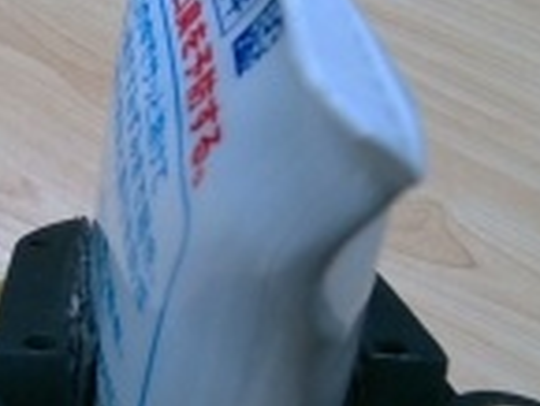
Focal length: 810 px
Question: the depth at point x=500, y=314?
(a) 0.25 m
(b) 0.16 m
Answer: a

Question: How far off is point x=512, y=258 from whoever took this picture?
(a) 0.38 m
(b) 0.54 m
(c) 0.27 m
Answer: c

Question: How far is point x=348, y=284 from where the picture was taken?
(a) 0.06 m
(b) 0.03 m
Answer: a

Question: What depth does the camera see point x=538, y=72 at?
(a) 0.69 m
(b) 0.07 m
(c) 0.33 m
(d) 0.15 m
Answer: c

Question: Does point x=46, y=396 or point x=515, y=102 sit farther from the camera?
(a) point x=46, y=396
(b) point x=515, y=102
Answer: b

